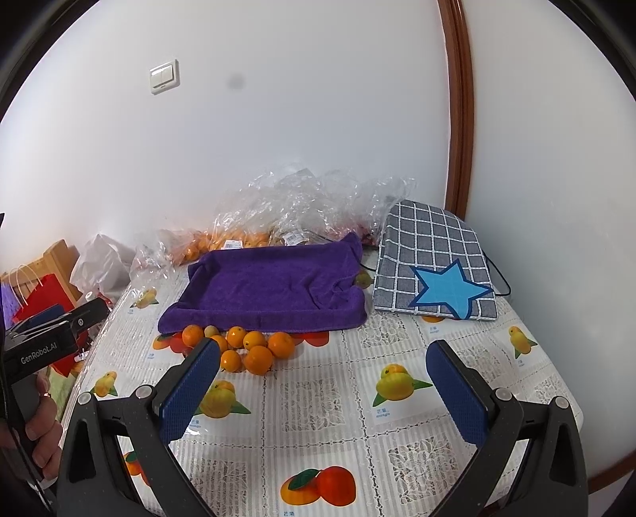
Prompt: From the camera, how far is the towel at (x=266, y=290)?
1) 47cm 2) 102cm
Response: 1

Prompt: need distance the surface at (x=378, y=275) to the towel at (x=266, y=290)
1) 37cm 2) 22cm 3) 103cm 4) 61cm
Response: 2

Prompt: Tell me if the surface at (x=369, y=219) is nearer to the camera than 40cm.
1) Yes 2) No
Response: 2

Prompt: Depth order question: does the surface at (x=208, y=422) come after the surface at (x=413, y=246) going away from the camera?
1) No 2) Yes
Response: 1

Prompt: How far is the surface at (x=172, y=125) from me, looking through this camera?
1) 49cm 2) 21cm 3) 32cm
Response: 1

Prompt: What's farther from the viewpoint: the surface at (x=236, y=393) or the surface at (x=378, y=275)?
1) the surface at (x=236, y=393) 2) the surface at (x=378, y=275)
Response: 2

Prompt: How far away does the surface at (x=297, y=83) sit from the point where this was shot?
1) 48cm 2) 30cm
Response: 1

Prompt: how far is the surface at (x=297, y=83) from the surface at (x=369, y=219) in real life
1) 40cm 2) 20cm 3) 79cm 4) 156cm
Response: 1

